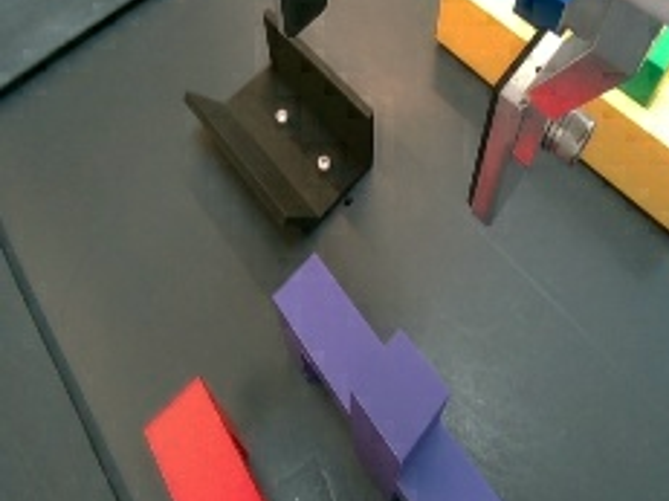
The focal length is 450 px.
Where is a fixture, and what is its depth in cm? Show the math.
Pixel: (285, 140)
Edge pixels: (245, 85), (346, 189)
Apparent span = √((346 − 245)² + (189 − 85)²) = 145 px
Real span ≈ 11.7 cm
Distance from the camera = focal length × real span ÷ apparent span = 450 × 11.7 ÷ 145 = 36.3 cm
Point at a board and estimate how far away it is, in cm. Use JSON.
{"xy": [655, 154], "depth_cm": 30.6}
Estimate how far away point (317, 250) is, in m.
0.328
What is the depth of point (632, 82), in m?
0.310
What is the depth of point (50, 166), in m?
0.361
